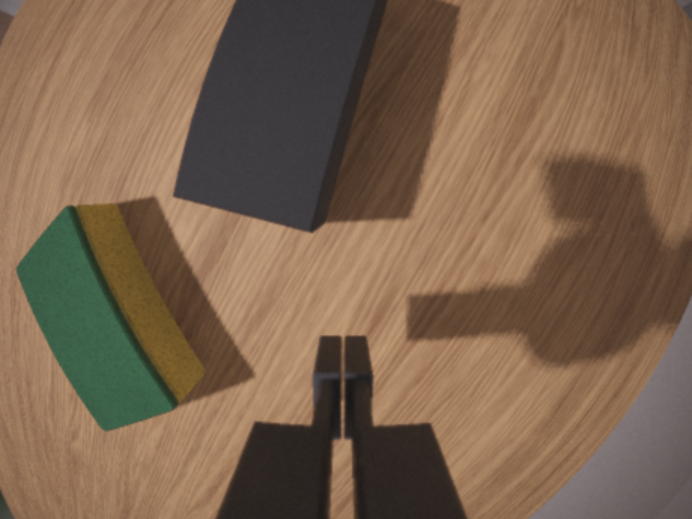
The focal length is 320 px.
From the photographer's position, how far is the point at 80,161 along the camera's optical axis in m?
0.146

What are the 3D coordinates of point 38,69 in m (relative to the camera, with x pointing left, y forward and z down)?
(0.236, 0.132, -0.143)

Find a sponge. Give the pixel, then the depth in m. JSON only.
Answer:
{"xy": [106, 318], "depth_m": 0.119}

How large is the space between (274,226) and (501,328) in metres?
0.130

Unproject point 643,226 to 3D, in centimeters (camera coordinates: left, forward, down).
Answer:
(-19.3, 14.5, -2.0)

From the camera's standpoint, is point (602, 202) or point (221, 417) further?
point (221, 417)

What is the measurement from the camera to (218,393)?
16.9 cm

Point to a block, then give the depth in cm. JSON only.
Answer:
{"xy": [288, 80], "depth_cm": 9.1}

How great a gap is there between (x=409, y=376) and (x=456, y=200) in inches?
3.73

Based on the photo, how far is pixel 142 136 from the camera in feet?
0.469

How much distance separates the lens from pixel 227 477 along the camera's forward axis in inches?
7.19

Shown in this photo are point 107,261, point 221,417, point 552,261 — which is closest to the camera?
point 107,261

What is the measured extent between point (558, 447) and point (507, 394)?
8.6 centimetres

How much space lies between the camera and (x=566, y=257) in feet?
0.491

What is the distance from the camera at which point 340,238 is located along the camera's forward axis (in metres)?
0.151

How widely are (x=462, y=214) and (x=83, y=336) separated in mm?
200

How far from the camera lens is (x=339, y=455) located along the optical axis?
175mm

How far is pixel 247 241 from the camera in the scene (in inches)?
5.99

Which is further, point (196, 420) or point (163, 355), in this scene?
point (196, 420)
